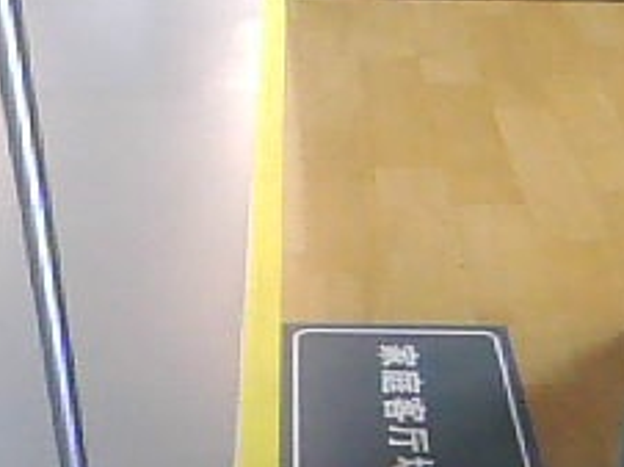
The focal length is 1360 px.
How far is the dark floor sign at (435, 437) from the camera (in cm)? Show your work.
Physical size ~ 29.8 cm
Endpoints: (285, 435), (533, 439)
Apparent size = sqrt((533 - 285)**2 + (439 - 435)**2) = 248 px
Distance from the camera = focal length * physical size / apparent size = 1360 * 29.8 / 248 = 163.4 cm
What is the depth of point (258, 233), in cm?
207.7
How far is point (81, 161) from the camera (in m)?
2.30
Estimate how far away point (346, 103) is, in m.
2.52
